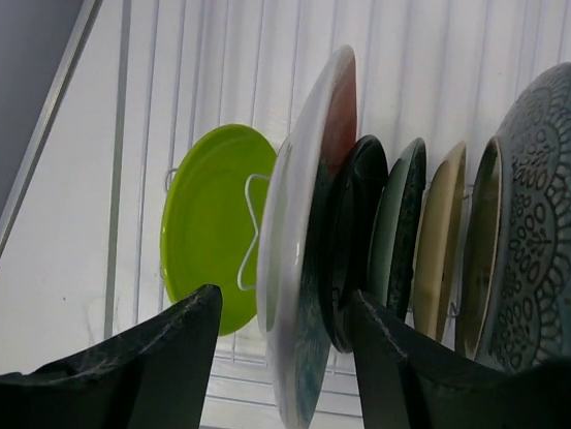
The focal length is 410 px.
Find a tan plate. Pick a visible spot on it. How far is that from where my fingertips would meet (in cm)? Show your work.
Where the fingertips would meet: at (282, 297), depth ≈ 14.9 cm
Tan plate: at (440, 217), depth ≈ 22.2 cm
Forward = object depth - fingertip depth = 22.2 - 14.9 = 7.3 cm
Right of the fingertips ≈ 8.3 cm
Down from the fingertips ≈ -3.5 cm
Straight-line distance = √(forward² + right² + down²) = √(7.3² + 8.3² + (-3.5)²) = 11.6 cm
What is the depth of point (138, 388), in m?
0.080
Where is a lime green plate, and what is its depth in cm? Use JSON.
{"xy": [207, 221], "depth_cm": 27.0}
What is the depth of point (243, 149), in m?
0.285
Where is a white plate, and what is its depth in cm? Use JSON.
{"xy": [310, 160], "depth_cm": 14.8}
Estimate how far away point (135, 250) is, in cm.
38.3
